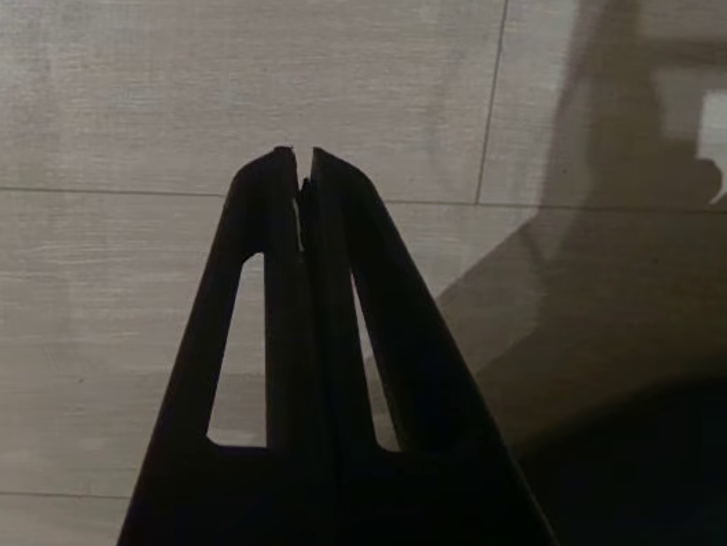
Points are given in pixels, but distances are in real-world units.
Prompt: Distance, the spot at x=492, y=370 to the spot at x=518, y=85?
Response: The distance is about 0.161 meters.

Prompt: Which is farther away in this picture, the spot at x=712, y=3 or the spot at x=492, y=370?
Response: The spot at x=492, y=370 is farther.

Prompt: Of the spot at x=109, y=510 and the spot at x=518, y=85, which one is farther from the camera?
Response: The farther one is the spot at x=109, y=510.

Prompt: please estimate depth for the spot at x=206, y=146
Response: The spot at x=206, y=146 sits about 0.436 meters away.

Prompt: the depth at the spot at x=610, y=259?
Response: The depth is 0.492 meters.

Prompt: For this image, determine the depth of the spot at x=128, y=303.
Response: About 0.470 meters.

